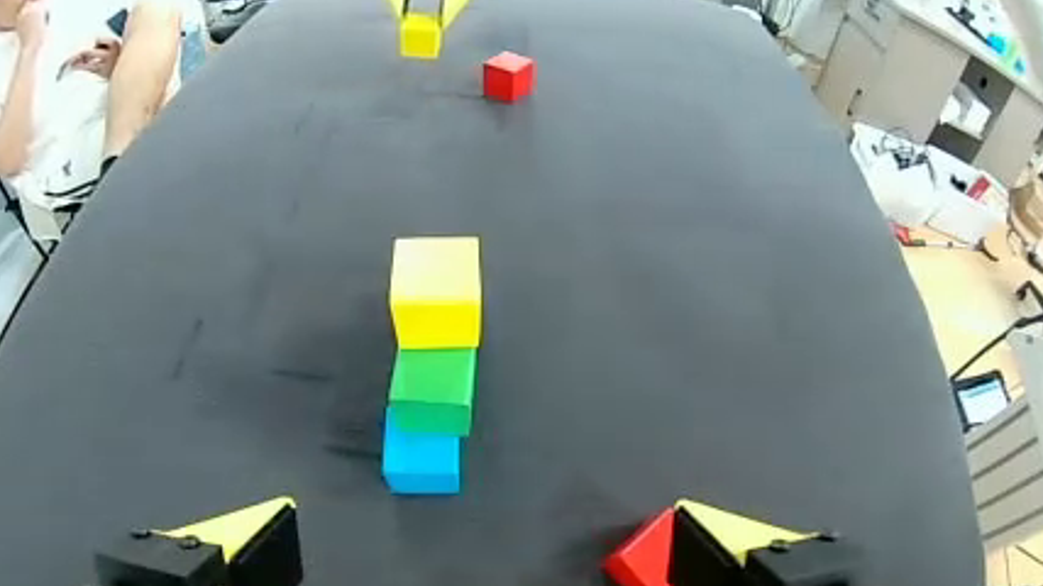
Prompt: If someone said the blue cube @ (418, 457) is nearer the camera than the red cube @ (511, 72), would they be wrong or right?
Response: right

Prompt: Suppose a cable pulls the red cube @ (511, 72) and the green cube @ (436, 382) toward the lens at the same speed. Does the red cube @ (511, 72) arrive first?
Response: no

